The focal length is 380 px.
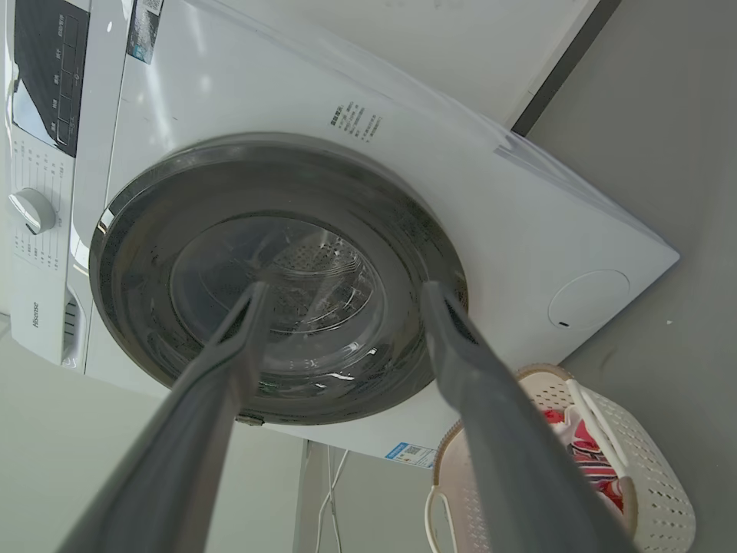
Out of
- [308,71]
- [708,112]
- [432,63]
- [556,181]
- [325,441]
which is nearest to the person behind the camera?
[308,71]

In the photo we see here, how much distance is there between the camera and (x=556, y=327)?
0.583 metres

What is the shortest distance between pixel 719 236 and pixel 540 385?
0.305 meters

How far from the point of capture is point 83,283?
495mm

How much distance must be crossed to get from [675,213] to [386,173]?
476 mm

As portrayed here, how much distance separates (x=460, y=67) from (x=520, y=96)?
17.5 centimetres

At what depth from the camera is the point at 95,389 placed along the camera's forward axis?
1223 millimetres

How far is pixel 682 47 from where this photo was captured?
0.659m

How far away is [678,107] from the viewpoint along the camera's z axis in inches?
24.90

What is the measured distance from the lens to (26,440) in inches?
39.74

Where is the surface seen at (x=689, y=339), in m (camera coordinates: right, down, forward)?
(0.415, 0.081, 0.509)

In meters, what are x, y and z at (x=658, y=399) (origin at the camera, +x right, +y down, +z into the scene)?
(0.382, 0.163, 0.518)

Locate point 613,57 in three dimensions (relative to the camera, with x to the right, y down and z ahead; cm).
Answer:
(51.3, -46.0, 80.7)

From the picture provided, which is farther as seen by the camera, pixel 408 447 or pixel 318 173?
pixel 408 447

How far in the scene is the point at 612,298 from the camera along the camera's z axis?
0.557 meters

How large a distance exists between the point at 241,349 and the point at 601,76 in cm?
100.4

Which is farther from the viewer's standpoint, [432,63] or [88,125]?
[432,63]

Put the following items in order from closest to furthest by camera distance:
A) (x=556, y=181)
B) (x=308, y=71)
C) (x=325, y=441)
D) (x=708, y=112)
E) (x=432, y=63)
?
(x=308, y=71) → (x=556, y=181) → (x=708, y=112) → (x=325, y=441) → (x=432, y=63)

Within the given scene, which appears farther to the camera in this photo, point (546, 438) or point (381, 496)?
point (381, 496)

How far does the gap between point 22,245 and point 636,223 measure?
2.645 feet

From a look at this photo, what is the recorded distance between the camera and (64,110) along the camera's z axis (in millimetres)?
364

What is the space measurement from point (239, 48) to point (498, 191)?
0.309 metres

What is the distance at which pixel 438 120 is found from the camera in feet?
1.293
